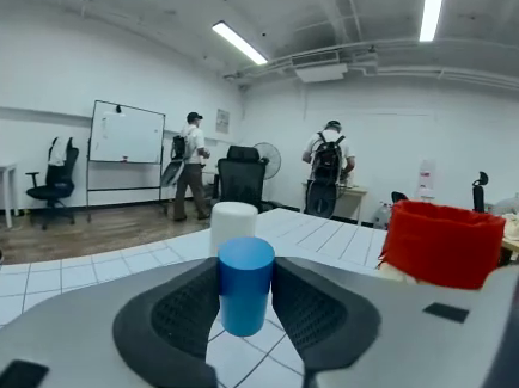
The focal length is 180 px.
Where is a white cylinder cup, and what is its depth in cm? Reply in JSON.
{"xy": [234, 217], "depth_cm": 21.8}
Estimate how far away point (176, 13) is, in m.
2.296
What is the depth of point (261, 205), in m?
1.866
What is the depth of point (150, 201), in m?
3.147
